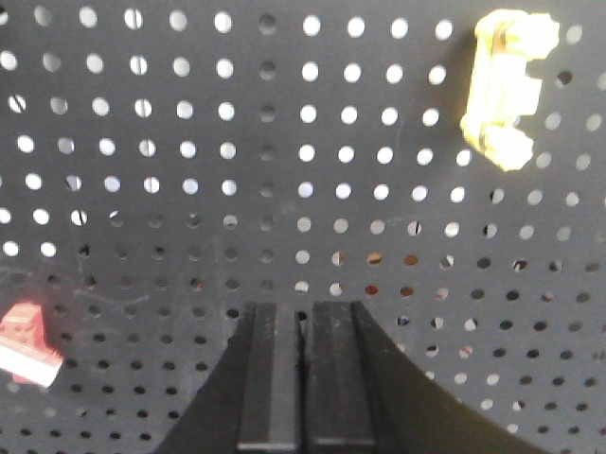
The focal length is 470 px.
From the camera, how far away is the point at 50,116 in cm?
18.6

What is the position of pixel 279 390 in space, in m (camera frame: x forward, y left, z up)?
(0.080, 0.004, -0.030)

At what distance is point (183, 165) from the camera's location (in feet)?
0.625

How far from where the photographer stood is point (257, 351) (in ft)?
0.295

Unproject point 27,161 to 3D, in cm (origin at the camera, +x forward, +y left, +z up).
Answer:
(19.3, 11.2, 2.1)

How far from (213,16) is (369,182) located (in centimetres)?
8.6

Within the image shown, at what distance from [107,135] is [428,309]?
15.6cm

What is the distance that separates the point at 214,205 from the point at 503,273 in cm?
12.9

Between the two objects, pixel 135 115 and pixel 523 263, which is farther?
pixel 523 263

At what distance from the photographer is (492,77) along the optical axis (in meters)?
0.161

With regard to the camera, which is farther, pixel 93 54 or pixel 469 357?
pixel 469 357

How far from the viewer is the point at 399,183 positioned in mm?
192

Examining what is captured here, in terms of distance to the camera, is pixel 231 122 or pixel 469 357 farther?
pixel 469 357

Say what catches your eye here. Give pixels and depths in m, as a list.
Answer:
- red switch [26, 342]: 0.218 m
- pale-yellow fitting [507, 86]: 0.159 m

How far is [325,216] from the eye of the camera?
0.197 m

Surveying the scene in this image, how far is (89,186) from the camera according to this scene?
0.644 feet

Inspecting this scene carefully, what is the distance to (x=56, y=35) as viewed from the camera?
6.92 inches

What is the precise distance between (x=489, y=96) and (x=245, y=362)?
127 millimetres
